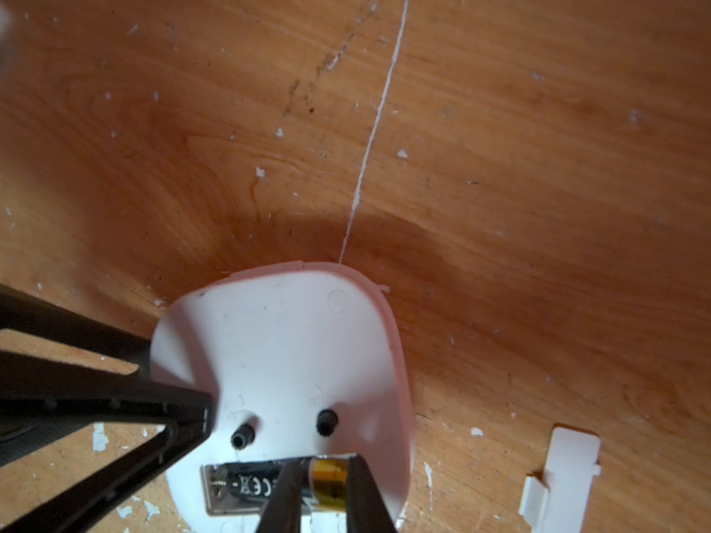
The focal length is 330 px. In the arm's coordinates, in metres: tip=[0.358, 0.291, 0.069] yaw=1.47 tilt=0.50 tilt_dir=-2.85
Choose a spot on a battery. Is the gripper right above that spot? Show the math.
Battery: pixel (325, 478)
Spot straight below the gripper: (332, 465)
Error right in the image ≈ -0.002 m
Error up in the image ≈ -0.003 m
Image right, in the arm's axes = (cos(yaw), sin(yaw)) = (cos(1.47), sin(1.47)) = (0.101, 0.995)
Image up, in the arm's axes = (-sin(yaw), cos(yaw)) = (-0.995, 0.101)
Move = error right * image right + error up * image up = -0.002 * (0.101, 0.995) + (-0.003) * (-0.995, 0.101) = (0.003, -0.002) m
New position = tip + move = (0.358, 0.291) + (0.003, -0.002) = (0.361, 0.289) m
Distance to move = sqrt(0.003^2 + (-0.002)^2) = 0.004 m
Lined up (within 0.02 m)? 0.004 < 0.02, so yes
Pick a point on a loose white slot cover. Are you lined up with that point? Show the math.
Loose white slot cover: pixel (558, 497)
Spot straight below the gripper: (332, 465)
Error right in the image ≈ 0.083 m
Error up in the image ≈ -0.027 m
Image right, in the arm's axes = (cos(yaw), sin(yaw)) = (cos(1.47), sin(1.47)) = (0.101, 0.995)
Image up, in the arm's axes = (-sin(yaw), cos(yaw)) = (-0.995, 0.101)
Move = error right * image right + error up * image up = 0.083 * (0.101, 0.995) + (-0.027) * (-0.995, 0.101) = (0.035, 0.080) m
New position = tip + move = (0.358, 0.291) + (0.035, 0.080) = (0.393, 0.371) m
Distance to move = sqrt(0.035^2 + 0.080^2) = 0.087 m
Lined up (within 0.02 m)? 0.087 >= 0.02, so no
